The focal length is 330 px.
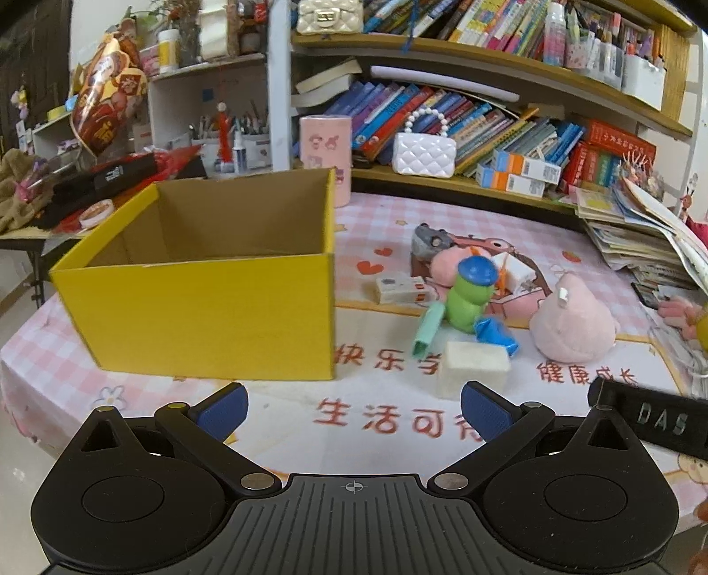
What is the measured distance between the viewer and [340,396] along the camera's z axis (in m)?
0.255

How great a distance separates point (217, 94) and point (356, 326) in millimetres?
935

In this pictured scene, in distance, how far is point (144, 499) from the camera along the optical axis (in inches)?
1.83

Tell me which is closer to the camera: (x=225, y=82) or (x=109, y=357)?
(x=109, y=357)

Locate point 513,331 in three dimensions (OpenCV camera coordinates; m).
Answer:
(0.167, 0.028, 0.323)

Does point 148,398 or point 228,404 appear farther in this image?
point 148,398

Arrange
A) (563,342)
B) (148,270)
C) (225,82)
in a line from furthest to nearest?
(225,82) → (563,342) → (148,270)

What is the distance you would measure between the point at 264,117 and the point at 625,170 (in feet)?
3.024

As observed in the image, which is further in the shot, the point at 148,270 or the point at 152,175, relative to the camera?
the point at 152,175

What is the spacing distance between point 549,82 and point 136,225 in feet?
2.624

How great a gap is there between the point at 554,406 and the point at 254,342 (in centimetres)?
25.7

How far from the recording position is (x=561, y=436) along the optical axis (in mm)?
79

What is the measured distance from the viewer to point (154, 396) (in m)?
0.237

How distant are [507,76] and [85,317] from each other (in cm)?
83.4

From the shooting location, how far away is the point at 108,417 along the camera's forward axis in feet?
0.237

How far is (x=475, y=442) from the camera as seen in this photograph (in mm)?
221

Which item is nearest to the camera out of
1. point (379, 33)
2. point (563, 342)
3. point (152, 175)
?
point (563, 342)

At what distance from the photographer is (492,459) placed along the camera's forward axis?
0.066 metres

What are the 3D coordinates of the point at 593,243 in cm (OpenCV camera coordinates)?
(47.8, -12.2, 53.4)

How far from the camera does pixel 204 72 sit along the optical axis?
70.4cm

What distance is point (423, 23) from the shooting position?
46.9cm

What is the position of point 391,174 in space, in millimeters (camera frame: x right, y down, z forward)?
(71, -260, 623)

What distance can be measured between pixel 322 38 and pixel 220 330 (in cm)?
57.1
